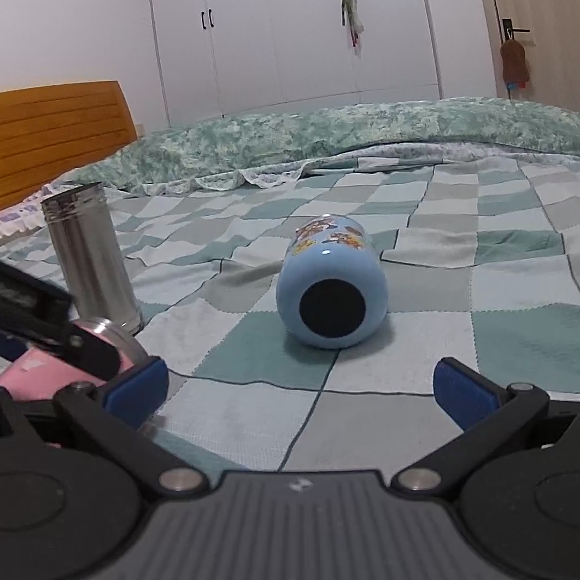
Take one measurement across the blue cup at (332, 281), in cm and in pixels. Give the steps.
Physical size ~ 7.6 cm
Edges: (279, 276), (387, 288)
Apparent size = sqrt((387 - 279)**2 + (288 - 276)**2) = 109 px
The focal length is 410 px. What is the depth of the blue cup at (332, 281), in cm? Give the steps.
Distance from the camera = focal length * physical size / apparent size = 410 * 7.6 / 109 = 28.6 cm
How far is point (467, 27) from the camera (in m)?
1.704
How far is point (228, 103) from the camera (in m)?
2.315
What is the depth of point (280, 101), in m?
2.207
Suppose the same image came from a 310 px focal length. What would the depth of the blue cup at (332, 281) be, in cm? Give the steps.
Distance from the camera = focal length * physical size / apparent size = 310 * 7.6 / 109 = 21.6 cm
